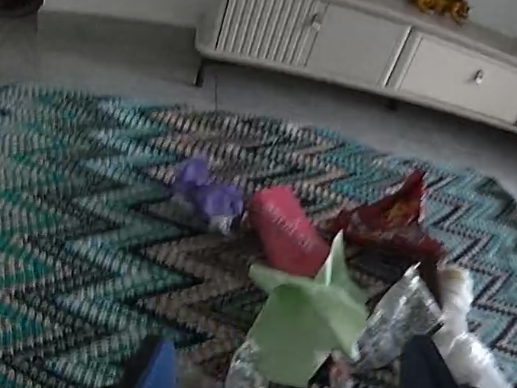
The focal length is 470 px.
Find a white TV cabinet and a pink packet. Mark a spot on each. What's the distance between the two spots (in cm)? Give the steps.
White TV cabinet: pixel (402, 58), depth ~ 144.8 cm
Pink packet: pixel (288, 229), depth ~ 30.8 cm
Difference across the image ~ 65.7 cm
Depth difference = 144.8 - 30.8 = 114.0 cm
Total distance = sqrt(difference across the image**2 + depth difference**2) = sqrt(65.7**2 + 114.0**2) = 131.6 cm
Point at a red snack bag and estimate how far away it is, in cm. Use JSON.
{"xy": [387, 218], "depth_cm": 34.7}
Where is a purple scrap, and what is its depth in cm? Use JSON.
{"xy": [204, 187], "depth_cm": 31.3}
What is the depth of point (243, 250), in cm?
32.3
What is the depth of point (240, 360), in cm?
21.1
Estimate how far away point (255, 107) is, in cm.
141.8
